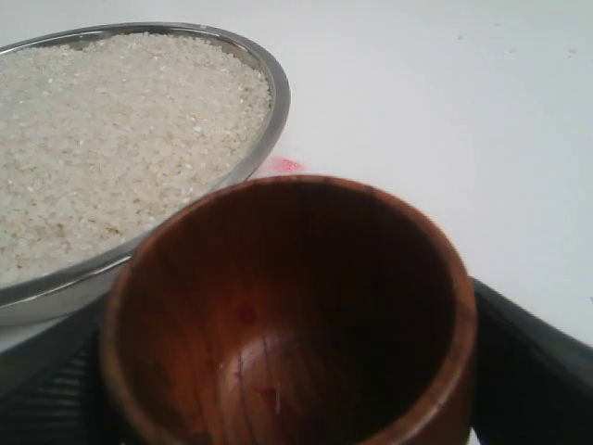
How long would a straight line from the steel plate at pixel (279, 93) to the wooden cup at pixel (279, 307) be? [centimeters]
That's roughly 13.6 cm.
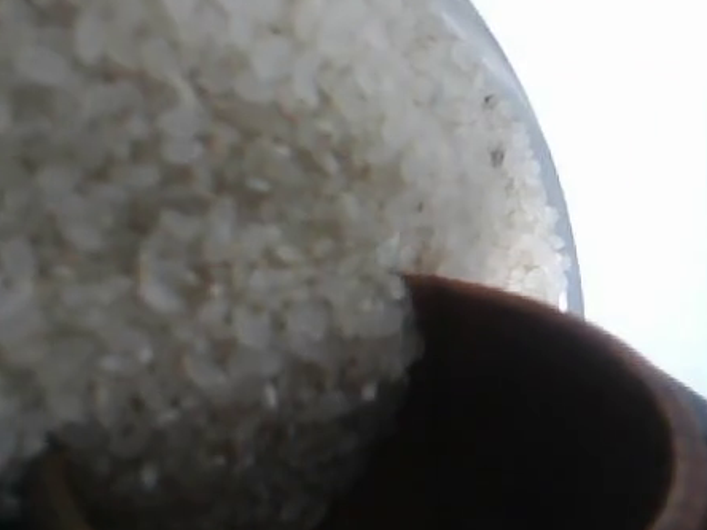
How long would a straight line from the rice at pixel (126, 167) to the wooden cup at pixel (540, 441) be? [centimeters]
That's roughly 6.8 cm.
